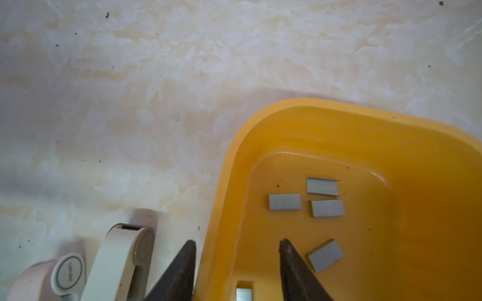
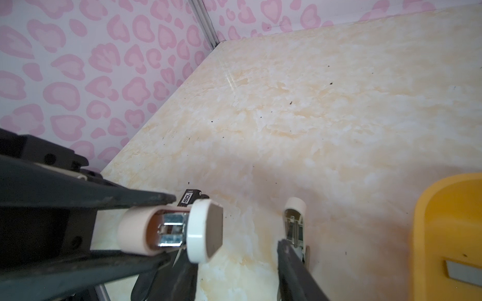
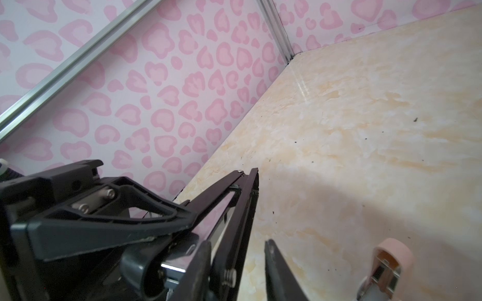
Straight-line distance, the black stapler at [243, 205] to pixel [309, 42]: 27.4 inches.
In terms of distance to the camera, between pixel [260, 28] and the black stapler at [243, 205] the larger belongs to pixel [260, 28].
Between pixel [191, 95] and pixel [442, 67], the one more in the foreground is pixel [442, 67].
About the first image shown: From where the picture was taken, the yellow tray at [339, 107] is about 4.1 inches away.
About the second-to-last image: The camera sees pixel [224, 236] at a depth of 9.9 inches.
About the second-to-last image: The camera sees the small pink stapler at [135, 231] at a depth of 2.9 inches.
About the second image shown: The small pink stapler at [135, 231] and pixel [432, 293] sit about 9.5 inches from each other.
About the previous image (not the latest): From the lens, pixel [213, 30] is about 28.5 inches away.
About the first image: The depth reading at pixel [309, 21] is 8.0 inches.
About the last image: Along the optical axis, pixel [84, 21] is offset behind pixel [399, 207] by 8.1 inches.
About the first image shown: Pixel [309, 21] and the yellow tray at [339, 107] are 6.0 inches apart.
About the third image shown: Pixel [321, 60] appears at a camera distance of 20.9 inches.
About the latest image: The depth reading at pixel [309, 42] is 25.4 inches.
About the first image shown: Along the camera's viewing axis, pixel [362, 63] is 7.5 inches out.
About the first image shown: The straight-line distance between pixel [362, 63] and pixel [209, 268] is 9.1 inches.
